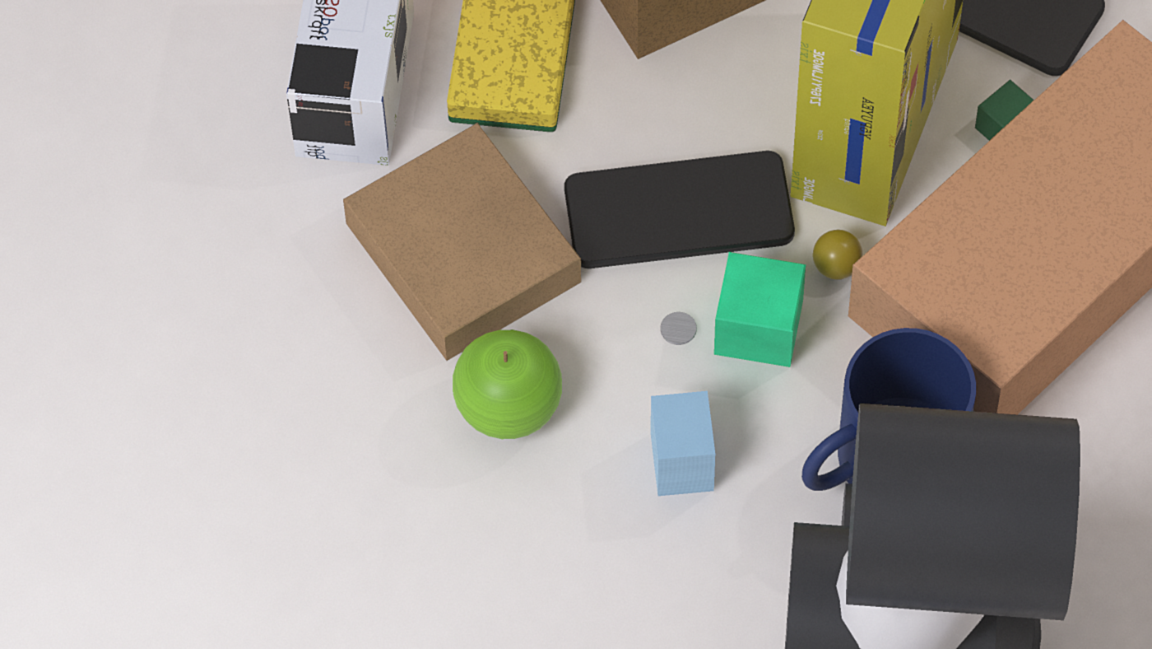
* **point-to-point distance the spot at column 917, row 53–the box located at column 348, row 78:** 0.37 m
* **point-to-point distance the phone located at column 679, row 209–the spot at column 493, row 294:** 0.14 m
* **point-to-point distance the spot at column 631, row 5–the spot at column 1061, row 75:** 0.29 m
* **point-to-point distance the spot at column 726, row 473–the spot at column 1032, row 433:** 0.47 m
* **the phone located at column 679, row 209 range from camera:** 2.58 m
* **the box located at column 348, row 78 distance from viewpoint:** 2.54 m
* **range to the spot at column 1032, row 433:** 2.05 m
